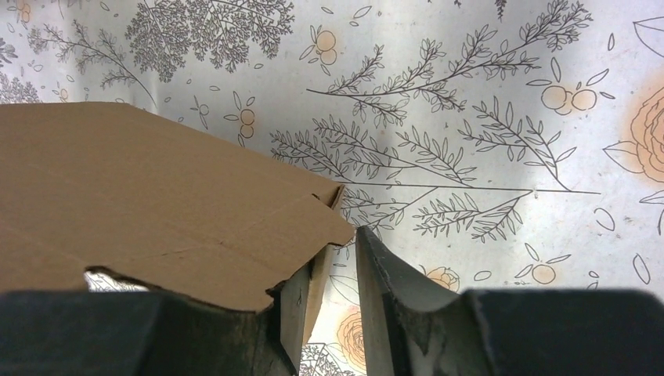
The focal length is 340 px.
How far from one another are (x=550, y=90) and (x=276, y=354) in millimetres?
142

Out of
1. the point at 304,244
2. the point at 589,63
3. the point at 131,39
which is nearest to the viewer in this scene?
the point at 304,244

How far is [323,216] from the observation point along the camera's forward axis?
0.126m

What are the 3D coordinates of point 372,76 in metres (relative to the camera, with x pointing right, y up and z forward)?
(0.018, 0.055, 0.162)

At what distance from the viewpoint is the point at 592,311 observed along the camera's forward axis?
32 millimetres

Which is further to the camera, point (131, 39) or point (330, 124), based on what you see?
point (131, 39)

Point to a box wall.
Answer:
(156, 204)

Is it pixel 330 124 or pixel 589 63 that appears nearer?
pixel 589 63

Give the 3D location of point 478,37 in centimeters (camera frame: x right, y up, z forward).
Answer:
(6.1, 6.6, 14.3)

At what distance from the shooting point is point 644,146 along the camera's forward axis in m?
0.129

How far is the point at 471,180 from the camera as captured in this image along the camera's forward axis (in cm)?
15.5

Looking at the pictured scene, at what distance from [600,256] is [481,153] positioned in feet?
0.214

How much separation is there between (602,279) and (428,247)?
73mm

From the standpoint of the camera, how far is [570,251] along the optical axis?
0.478ft

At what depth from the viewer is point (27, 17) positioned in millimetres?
246

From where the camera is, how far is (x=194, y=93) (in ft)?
0.667

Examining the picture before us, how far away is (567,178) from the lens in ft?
0.462

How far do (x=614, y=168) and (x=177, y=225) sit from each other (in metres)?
0.163
